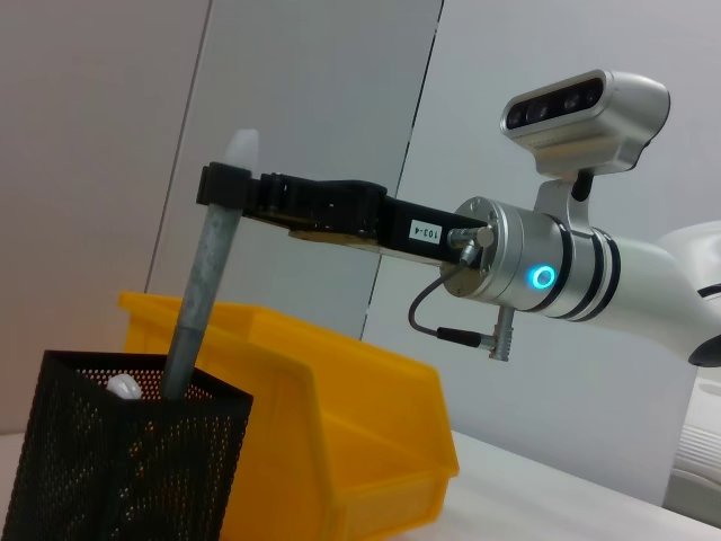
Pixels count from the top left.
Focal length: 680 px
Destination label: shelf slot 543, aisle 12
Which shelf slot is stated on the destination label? Shelf slot 543
does the spot at pixel (x=92, y=469) sit closer to the lens than the spot at pixel (x=83, y=348) does
True or false? True
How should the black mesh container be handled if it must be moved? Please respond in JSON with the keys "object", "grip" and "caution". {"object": "black mesh container", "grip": "Grasp one upper wall gently or hold two opposite sides", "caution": "Keep it upright so that the contents do not spill"}
Does the holder located at (x=125, y=475) fall at a range of less than 130 mm from the camera? True or false? False
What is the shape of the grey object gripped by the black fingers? It is a long, slender cylinder.
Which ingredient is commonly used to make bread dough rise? Yeast
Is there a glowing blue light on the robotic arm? Yes, a ring of blue light is glowing on the robotic arm.
whats closer to the camera the spot at pixel (x=493, y=41) or the spot at pixel (x=359, y=481) The spot at pixel (x=359, y=481)
depth of the spot at pixel (x=421, y=154)
A rough figure will do. 925 mm
